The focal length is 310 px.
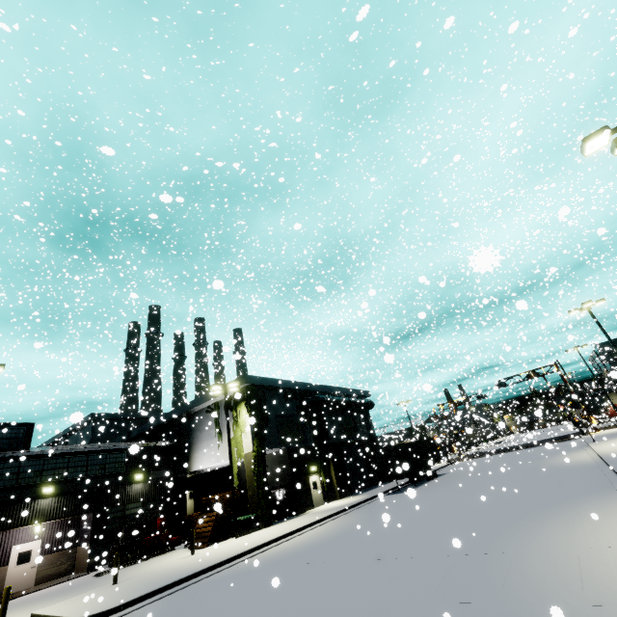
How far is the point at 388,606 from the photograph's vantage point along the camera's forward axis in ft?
22.1

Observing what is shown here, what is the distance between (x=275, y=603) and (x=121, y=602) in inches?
240

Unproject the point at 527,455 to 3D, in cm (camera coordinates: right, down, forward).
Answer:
(2266, 1519, 3188)

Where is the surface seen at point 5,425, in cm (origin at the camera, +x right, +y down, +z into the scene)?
(-2217, 857, 2256)

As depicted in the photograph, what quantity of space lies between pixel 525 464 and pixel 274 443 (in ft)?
68.2

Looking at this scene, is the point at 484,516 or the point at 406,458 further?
the point at 406,458

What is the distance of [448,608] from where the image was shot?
609cm

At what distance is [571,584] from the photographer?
234 inches

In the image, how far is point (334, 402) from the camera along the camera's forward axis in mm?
32562

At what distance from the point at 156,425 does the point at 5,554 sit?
12906mm

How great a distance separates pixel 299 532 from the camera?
17719 mm

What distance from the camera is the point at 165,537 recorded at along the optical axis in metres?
23.3

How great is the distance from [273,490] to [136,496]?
10758mm

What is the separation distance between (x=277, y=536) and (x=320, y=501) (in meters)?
11.8

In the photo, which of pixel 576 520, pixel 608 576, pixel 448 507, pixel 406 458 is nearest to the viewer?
pixel 608 576

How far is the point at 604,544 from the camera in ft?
24.1

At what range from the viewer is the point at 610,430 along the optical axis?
35.3m

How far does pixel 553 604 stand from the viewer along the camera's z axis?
17.8ft

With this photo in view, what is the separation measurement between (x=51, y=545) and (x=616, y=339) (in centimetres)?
9800

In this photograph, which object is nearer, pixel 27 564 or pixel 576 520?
pixel 576 520

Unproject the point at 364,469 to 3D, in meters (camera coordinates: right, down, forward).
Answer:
(6.42, 18.26, 35.09)

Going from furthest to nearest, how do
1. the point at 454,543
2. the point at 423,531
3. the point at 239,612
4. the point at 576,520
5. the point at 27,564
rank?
the point at 27,564 → the point at 423,531 → the point at 576,520 → the point at 239,612 → the point at 454,543

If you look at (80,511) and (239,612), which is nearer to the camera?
(239,612)
